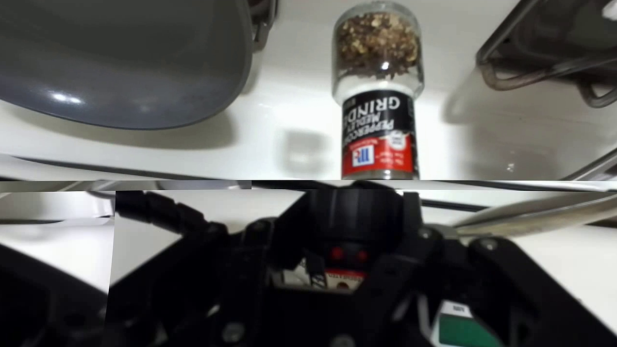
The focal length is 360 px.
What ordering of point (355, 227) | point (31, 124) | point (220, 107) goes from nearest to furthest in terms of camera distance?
point (355, 227), point (220, 107), point (31, 124)

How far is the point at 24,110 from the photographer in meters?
0.308

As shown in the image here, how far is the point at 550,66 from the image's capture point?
0.969ft

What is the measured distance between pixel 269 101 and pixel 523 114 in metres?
0.254

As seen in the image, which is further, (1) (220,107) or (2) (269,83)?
(2) (269,83)

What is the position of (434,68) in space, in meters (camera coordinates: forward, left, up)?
(0.322, -0.114, 0.095)

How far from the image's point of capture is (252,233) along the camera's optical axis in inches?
4.65

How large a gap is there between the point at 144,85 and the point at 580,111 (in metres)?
0.394

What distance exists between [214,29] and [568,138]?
0.366 meters

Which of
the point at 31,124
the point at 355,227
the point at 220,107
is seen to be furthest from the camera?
the point at 31,124

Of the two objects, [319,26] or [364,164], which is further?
[319,26]

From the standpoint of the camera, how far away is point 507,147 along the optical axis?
1.222 feet

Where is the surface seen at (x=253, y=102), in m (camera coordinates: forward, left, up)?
(0.327, 0.050, 0.065)

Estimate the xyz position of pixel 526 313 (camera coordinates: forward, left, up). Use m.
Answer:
(0.076, -0.047, -0.030)

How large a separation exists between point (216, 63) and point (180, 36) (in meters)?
0.028

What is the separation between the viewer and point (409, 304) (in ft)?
0.288

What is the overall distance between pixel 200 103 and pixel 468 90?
0.247m

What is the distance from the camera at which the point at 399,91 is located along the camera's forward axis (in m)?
0.163

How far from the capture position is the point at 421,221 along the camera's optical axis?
0.419 feet

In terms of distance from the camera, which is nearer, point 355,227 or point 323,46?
point 355,227

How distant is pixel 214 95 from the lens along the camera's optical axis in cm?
23.1

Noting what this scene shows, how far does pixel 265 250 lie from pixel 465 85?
0.971ft

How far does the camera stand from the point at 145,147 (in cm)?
31.5
